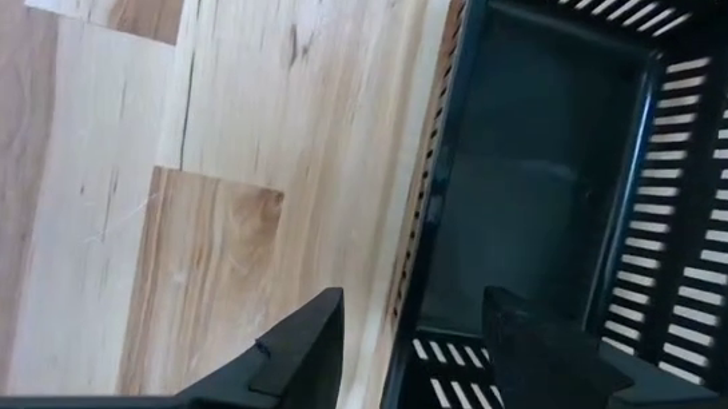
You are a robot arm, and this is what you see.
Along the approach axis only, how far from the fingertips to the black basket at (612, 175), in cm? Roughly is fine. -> About 8 centimetres along the axis.
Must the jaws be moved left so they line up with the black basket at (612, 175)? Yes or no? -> no
